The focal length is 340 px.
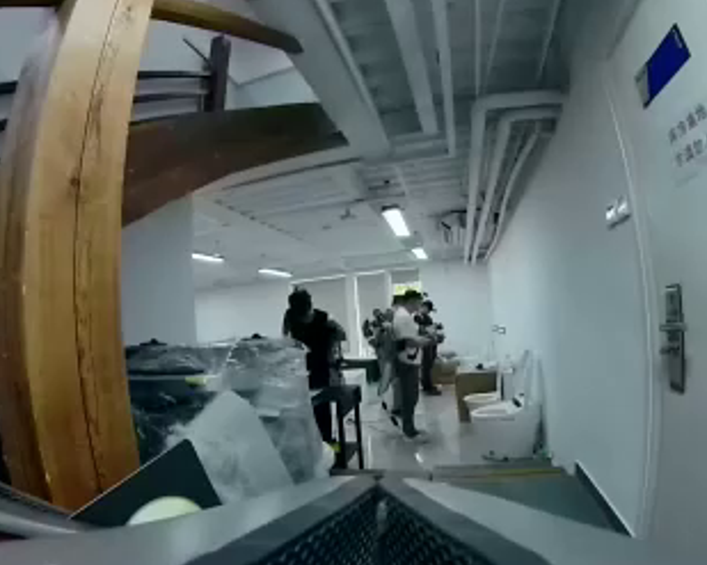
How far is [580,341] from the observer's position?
1788mm

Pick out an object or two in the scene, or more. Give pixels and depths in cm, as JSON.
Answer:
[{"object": "curved wooden beam", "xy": [92, 177], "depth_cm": 43.1}, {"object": "grey dust bag", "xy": [220, 438], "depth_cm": 21.5}]

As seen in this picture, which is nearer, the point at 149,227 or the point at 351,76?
the point at 351,76

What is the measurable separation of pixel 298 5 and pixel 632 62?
123.3cm

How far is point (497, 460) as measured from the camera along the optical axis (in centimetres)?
274.0

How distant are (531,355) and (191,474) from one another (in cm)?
339.7

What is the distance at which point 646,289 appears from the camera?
992 mm

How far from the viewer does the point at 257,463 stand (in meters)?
0.231

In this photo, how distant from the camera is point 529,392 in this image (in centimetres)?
287.2

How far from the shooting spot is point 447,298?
4.796m

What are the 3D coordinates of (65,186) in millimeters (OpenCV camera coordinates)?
(-389, -135, 390)

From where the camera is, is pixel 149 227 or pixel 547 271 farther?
pixel 547 271

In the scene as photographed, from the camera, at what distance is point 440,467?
2512mm

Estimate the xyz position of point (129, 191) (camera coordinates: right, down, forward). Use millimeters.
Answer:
(-468, -196, 652)

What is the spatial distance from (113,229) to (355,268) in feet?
14.560

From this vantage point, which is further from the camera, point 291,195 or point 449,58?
point 291,195

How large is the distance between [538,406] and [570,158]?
2171 millimetres

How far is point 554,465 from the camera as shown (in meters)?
2.261
